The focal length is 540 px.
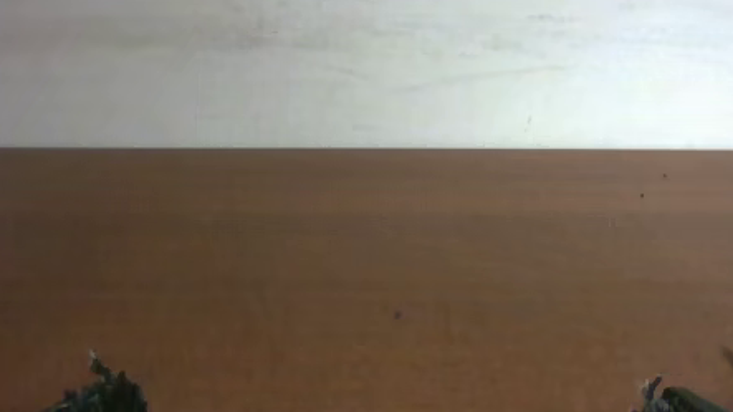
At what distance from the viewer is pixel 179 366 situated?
0.341 meters

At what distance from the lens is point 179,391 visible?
0.322m

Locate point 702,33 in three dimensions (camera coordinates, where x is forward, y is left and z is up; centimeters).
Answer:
(54.5, -35.6, 18.3)

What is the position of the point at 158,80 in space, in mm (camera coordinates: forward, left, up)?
(621, 231, 140)

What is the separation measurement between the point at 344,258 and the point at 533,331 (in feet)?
0.526

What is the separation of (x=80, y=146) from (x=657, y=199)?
65.0 cm

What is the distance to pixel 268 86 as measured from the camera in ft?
2.014

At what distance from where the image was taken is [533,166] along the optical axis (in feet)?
1.894

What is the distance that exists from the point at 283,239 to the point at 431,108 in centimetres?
24.7

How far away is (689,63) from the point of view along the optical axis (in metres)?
0.561

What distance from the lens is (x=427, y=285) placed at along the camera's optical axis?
401 mm

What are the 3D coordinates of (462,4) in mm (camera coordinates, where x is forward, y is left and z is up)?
(555, -100, 209)

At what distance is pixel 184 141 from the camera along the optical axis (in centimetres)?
65.5

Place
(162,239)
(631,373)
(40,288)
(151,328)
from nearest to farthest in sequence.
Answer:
1. (631,373)
2. (151,328)
3. (40,288)
4. (162,239)

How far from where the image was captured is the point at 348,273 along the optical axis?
418mm

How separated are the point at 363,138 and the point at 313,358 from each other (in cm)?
34.3

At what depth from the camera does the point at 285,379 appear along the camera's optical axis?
12.85 inches

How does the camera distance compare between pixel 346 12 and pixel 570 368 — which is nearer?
pixel 570 368

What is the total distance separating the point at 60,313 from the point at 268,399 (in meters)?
0.181

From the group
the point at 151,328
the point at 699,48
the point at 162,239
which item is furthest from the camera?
the point at 699,48

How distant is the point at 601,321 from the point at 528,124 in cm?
30.8

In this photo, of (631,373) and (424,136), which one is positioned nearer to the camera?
(631,373)

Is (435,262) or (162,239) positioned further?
(162,239)
